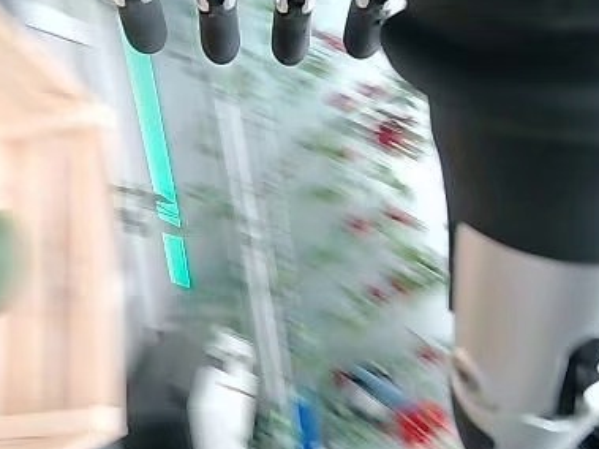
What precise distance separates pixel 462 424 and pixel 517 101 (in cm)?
10.0

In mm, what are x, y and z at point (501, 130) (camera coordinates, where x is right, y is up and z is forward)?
(30, 14, 73)

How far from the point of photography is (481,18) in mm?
63

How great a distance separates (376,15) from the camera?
5.50 inches

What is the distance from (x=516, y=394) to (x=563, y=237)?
4.7 cm

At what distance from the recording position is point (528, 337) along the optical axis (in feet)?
0.33

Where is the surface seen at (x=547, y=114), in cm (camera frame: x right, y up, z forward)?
(3.3, 1.5, 6.7)

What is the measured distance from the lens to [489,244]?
3.61 inches

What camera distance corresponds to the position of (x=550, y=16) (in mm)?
57

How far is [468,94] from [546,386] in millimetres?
70

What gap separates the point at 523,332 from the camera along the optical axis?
0.10 meters

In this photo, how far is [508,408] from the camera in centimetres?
11.7

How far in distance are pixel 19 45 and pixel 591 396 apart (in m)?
0.46

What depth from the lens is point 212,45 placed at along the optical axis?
0.622ft

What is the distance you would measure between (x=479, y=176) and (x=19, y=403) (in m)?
0.49

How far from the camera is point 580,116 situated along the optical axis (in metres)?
0.07

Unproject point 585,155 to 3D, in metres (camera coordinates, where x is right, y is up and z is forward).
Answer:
(0.040, 0.010, 0.071)
